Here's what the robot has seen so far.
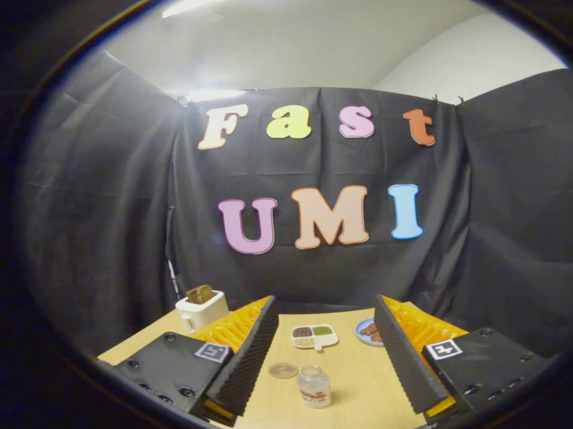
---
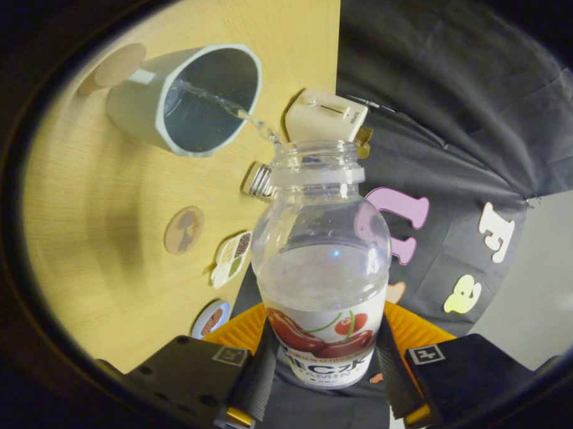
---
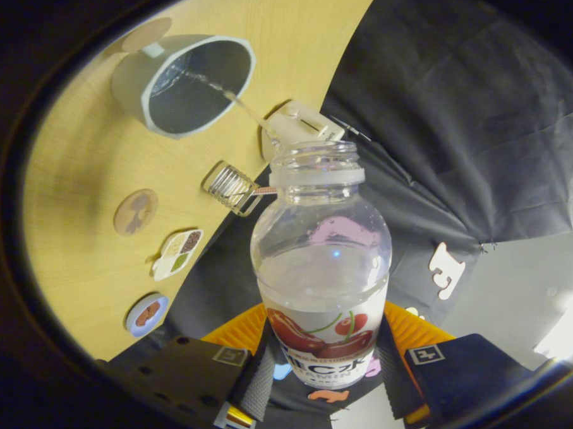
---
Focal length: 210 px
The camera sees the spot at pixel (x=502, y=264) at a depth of 92 centimetres.
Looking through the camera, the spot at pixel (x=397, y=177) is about 95 centimetres away.
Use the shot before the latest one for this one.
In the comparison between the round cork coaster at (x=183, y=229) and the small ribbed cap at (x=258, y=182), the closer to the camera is the round cork coaster.
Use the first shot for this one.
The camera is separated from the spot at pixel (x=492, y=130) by 59 centimetres.
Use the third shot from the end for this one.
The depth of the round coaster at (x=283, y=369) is 44 centimetres.
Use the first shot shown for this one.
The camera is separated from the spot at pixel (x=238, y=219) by 105 centimetres.
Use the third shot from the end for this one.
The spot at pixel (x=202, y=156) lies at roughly 112 centimetres from the camera.
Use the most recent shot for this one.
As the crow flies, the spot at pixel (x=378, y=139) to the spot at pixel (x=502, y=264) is 156 centimetres.
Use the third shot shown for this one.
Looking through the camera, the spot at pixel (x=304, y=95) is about 49 centimetres away.
